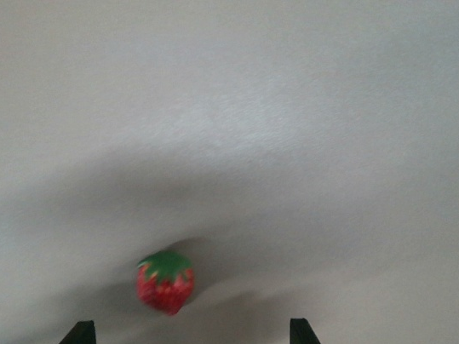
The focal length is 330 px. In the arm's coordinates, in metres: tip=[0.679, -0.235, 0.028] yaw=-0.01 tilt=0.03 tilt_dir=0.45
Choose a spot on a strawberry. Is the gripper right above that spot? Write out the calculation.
Strawberry: pixel (166, 282)
Where the gripper would land: (194, 301)
Gap right in the image ≈ -0.014 m
Gap up in the image ≈ 0.019 m
Image right, in the arm's axes = (cos(yaw), sin(yaw)) = (cos(-0.01), sin(-0.01)) = (1.000, -0.010)
Image up, in the arm's axes = (-sin(yaw), cos(yaw)) = (0.010, 1.000)
Move = gap right * image right + gap up * image up = -0.014 * (1.000, -0.010) + 0.019 * (0.010, 1.000) = (-0.014, 0.019) m
New position = tip + move = (0.679, -0.235) + (-0.014, 0.019) = (0.665, -0.216) m
Distance to move = sqrt((-0.014)^2 + 0.019^2) = 0.024 m
Lined up (within 0.02 m)? 0.024 >= 0.02, so no
